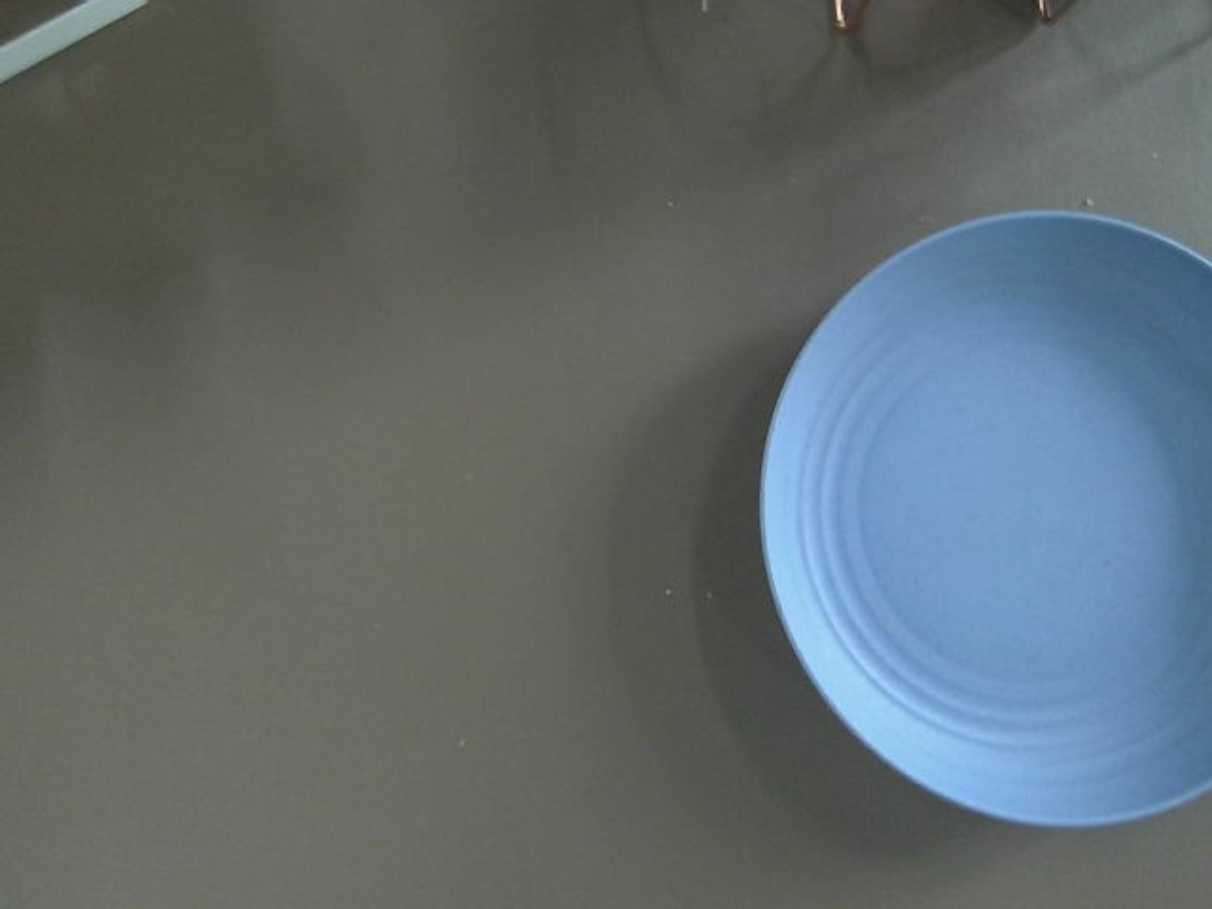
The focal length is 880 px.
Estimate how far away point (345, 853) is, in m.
0.314
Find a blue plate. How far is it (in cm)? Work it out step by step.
Position in the image: (1004, 514)
Opposite edges: (985, 218), (985, 813)
Apparent size = 813 - 218 = 595 px
Real size ≈ 21.2 cm
Depth = focal length * real size / apparent size = 880 * 21.2 / 595 = 31.4 cm
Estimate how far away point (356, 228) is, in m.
0.332
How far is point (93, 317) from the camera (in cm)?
32.5
